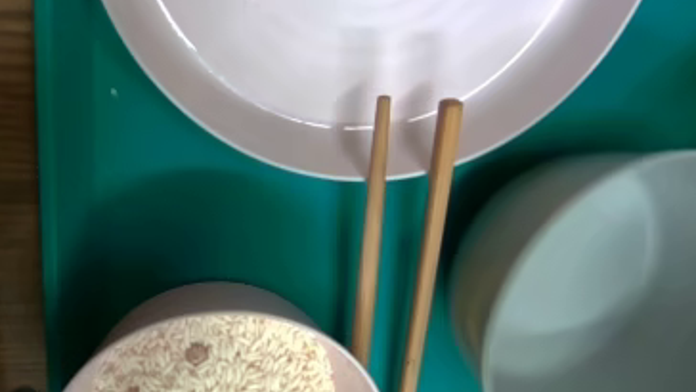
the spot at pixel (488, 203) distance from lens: 25.1 centimetres
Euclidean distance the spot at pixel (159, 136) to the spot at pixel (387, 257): 10.0 centimetres
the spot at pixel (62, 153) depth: 19.6 centimetres
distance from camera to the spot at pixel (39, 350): 22.8 centimetres
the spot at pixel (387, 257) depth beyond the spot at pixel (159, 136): 3.9 centimetres
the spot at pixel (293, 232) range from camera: 23.7 centimetres
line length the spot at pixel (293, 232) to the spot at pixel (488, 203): 7.6 centimetres
